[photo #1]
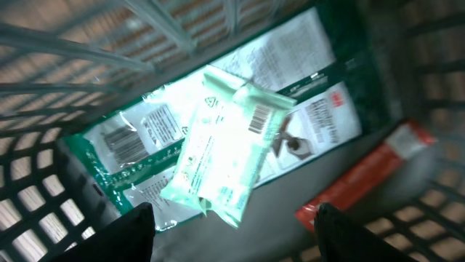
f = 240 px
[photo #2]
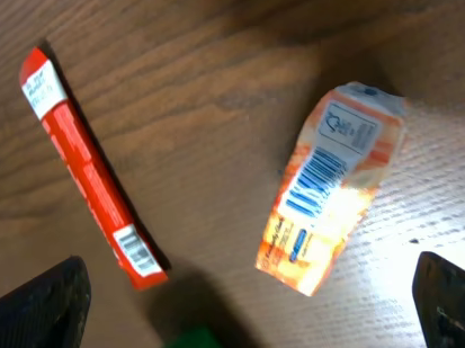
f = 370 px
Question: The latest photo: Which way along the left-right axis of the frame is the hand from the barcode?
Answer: left

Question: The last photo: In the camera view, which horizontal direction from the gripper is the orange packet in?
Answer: right

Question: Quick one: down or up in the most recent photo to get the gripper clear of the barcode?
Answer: down

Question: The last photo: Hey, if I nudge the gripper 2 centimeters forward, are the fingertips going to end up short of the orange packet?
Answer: yes

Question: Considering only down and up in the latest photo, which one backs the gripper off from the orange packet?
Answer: down

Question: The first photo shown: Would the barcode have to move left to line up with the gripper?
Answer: yes

